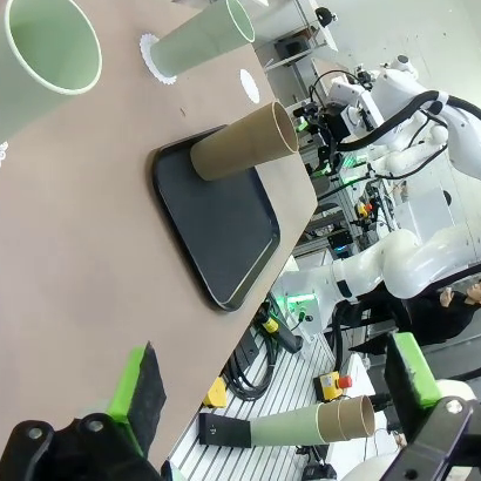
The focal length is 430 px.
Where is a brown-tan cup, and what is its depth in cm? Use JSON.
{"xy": [263, 137], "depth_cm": 60.2}
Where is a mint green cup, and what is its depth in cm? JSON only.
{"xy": [20, 85], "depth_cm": 21.0}
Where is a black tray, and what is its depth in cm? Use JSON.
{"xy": [224, 222], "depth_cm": 69.2}
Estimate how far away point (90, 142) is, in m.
0.459
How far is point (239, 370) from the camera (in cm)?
82.6
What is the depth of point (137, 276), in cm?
46.4
